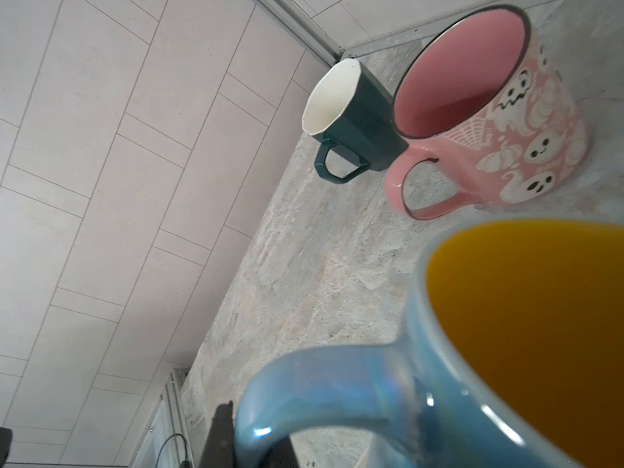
Estimate the distance between the camera and the pink mug at pixel x=491, y=127. Use meters. Answer in a sentence. Answer: I'd estimate 0.222 m.
Find the depth of the surface at x=322, y=197. Use meters. Tell me briefly. Answer: Roughly 0.493 m from the viewpoint.
Estimate the distance between the camera and the surface at x=255, y=295. Use meters. Tell me briefly. Answer: Around 0.531 m.
Distance of the surface at x=349, y=215 from the lens? Use meters. Tell me briefly. Answer: Estimated at 0.433 m.
Is the surface at x=121, y=387 in excess of 0.3 m from the lens? Answer: yep
For the surface at x=478, y=178 and the surface at x=163, y=411, which is farther from the camera? Answer in a sentence. Answer: The surface at x=163, y=411 is the more distant one.
What distance is the surface at x=29, y=152 from the camera at? Use meters. Tell me briefly. Answer: 0.429 m from the camera.
Distance, the surface at x=255, y=295 to the pink mug at pixel x=491, y=127? Use meters. Answer in a sentence. Answer: They're about 0.410 m apart.
